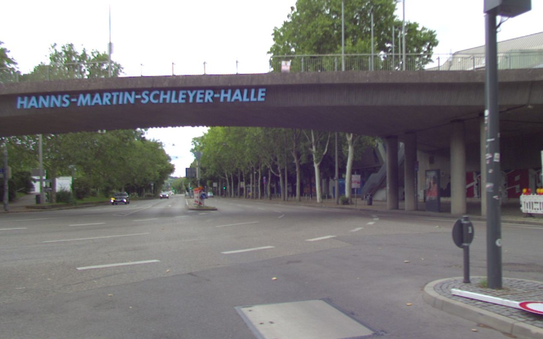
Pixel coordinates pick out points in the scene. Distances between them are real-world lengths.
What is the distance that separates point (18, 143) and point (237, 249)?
134 feet

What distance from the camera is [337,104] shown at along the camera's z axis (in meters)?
22.4

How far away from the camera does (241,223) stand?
57.1 ft

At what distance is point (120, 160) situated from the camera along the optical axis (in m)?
69.5

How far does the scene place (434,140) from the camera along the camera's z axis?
35.5 m

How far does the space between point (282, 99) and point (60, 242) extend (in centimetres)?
1331

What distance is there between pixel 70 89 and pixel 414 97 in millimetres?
16729

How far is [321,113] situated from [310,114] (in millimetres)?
609

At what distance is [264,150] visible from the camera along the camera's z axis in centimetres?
6431

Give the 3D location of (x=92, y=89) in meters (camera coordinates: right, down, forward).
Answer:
(-8.74, -3.81, 22.73)

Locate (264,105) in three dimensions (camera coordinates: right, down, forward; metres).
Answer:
(-0.34, -3.10, 22.76)

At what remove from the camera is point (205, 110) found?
79.4ft

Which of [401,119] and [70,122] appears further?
[70,122]

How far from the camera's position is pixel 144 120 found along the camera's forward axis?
1077 inches

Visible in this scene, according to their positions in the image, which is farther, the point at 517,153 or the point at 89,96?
the point at 517,153

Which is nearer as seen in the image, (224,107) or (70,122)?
(224,107)

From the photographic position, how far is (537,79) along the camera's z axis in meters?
19.8

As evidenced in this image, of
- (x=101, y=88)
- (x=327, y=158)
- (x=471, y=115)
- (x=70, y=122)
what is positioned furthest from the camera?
(x=327, y=158)

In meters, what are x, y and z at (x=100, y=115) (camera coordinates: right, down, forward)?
(-9.31, -2.89, 25.33)

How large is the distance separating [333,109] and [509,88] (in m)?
8.36

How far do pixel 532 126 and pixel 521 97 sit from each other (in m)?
8.89

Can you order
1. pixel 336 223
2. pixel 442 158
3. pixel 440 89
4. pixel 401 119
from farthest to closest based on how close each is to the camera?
pixel 442 158
pixel 401 119
pixel 440 89
pixel 336 223

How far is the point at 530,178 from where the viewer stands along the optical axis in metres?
30.2
